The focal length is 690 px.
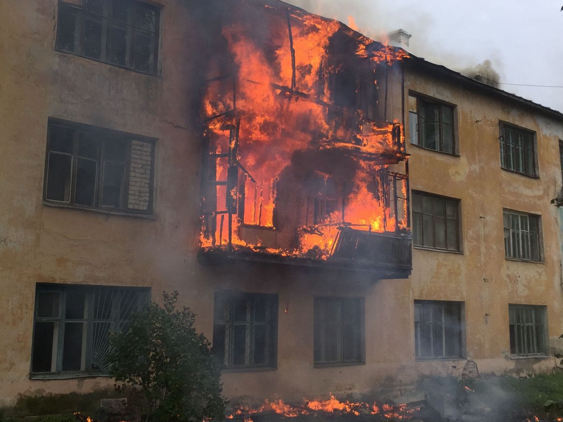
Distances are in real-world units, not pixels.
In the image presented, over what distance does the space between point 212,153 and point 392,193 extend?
5678mm

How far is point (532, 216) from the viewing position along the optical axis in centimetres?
2374

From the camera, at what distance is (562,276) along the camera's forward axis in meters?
24.4

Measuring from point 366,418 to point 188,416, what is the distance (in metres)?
5.04

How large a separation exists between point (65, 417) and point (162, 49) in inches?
292

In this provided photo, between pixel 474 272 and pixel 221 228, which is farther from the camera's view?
pixel 474 272

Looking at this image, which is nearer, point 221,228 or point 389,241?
point 221,228

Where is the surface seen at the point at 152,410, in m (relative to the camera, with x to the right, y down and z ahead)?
(-2.19, 3.37, 11.83)

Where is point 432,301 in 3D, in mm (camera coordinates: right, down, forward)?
(4302, 2551, 19792)

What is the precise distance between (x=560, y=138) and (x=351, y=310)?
12.6m

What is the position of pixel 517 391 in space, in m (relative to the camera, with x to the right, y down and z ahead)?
(6.48, 4.94, 19.31)

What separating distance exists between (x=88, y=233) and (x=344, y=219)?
7043mm

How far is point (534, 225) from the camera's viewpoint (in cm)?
2379

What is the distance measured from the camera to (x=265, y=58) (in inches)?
623

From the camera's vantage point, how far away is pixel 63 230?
1258 centimetres

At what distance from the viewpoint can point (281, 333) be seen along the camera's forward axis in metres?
15.9

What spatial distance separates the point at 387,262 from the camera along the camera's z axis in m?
16.9

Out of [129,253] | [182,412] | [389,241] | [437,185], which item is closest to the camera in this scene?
[182,412]

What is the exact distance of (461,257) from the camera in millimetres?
20630

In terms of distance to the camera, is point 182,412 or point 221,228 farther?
point 221,228

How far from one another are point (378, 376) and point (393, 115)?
7.03 m

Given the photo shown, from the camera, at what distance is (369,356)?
1774cm

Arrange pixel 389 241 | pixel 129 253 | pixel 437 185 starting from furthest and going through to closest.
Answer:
1. pixel 437 185
2. pixel 389 241
3. pixel 129 253
